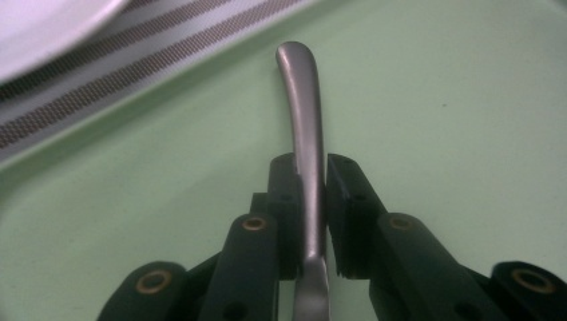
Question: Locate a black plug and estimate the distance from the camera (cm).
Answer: not in frame

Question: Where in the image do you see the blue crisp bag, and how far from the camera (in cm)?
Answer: blue crisp bag not visible

